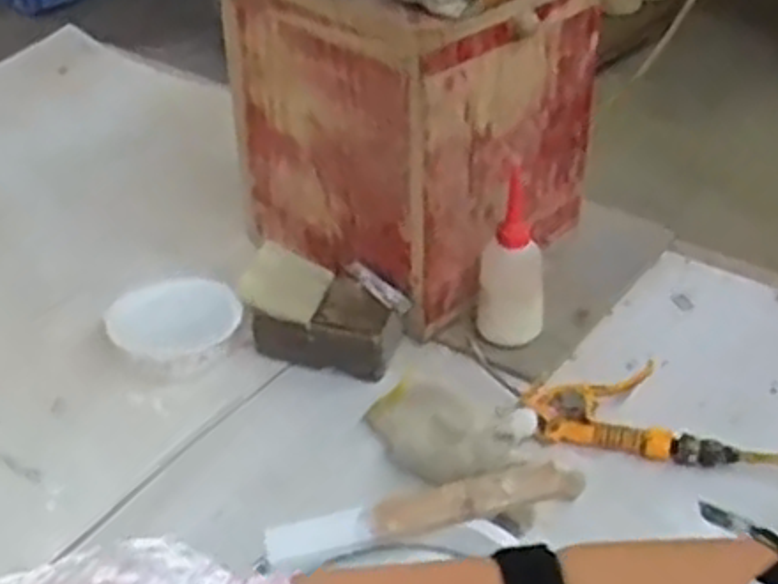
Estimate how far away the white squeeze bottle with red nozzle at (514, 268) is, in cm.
96.1
